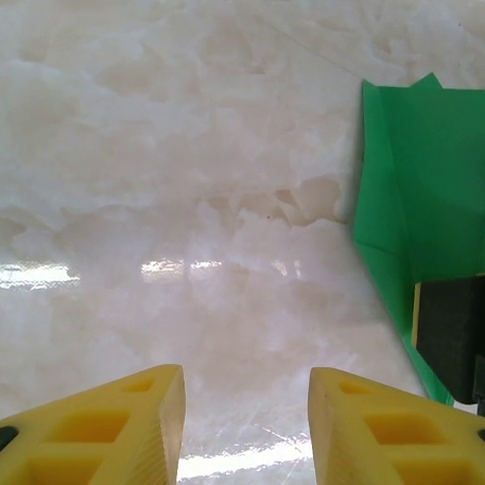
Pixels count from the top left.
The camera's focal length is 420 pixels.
the plane near (432, 188) less than 37 centimetres from the end effector fingertips Answer: yes
